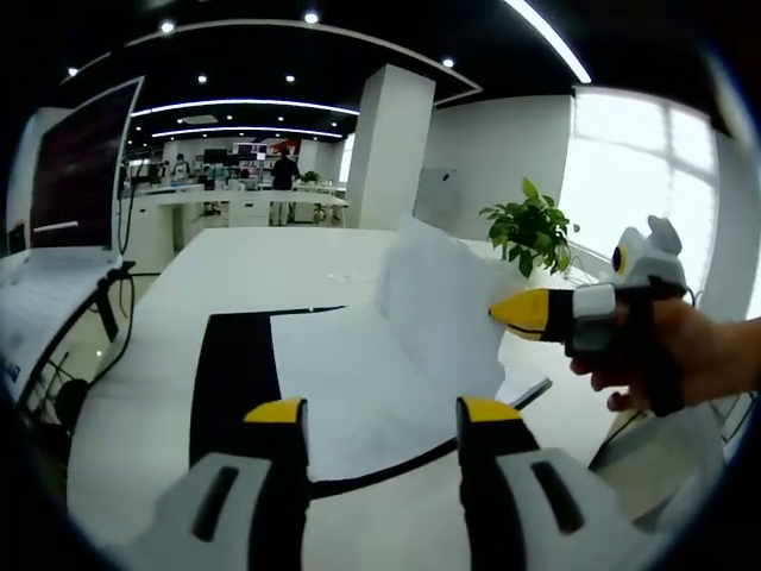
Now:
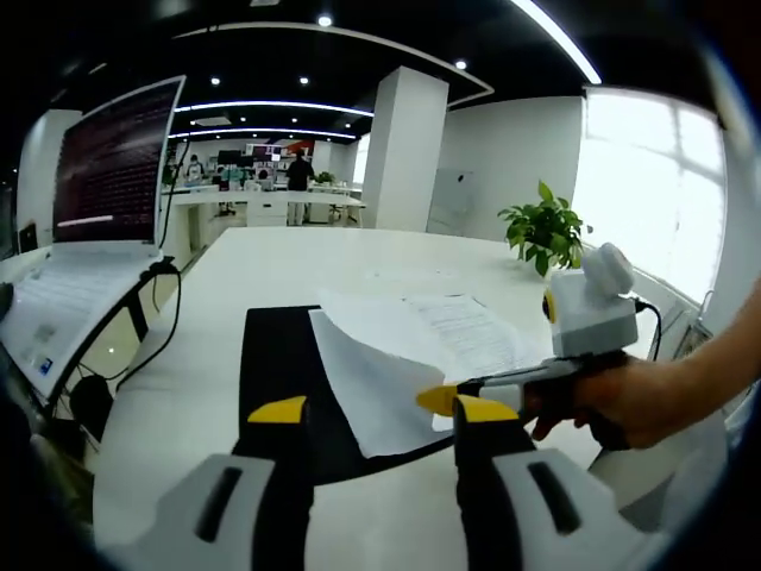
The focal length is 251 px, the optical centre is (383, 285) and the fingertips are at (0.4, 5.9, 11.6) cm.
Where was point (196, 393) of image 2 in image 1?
[156, 402]
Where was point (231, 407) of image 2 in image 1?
[185, 418]
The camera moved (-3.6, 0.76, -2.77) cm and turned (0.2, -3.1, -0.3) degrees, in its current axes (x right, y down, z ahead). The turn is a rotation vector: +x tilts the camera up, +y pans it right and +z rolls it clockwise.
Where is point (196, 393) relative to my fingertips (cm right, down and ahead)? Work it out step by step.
Same point in image 1: (156, 402)
Lens distortion: too large to triangulate
Depth by eye: about 21.3 cm
Right of the camera: about -21.9 cm
Down from the camera: about 12.7 cm
Offset = (right, down, depth) - fingertips = (-21.9, 12.7, 21.3) - (0.4, 5.9, 11.6) = (-22.3, 6.8, 9.7) cm
Would the fingertips close on that exact spot? no
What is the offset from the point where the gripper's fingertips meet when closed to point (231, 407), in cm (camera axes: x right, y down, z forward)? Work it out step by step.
Same point in image 1: (185, 418)
Lens distortion: too large to triangulate
Depth by eye: about 21.4 cm
Right of the camera: about -16.7 cm
Down from the camera: about 13.4 cm
Offset = (right, down, depth) - fingertips = (-16.7, 13.4, 21.4) - (0.4, 5.9, 11.6) = (-17.1, 7.5, 9.8) cm
Would the fingertips close on that exact spot? no
